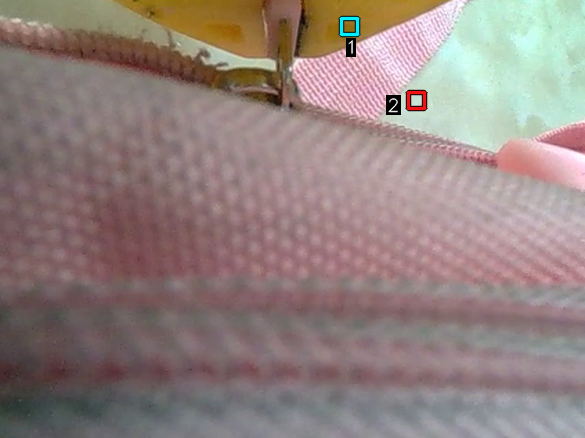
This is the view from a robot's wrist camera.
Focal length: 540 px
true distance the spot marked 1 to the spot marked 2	0.073 metres
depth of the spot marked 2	0.149 metres
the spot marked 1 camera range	0.080 metres
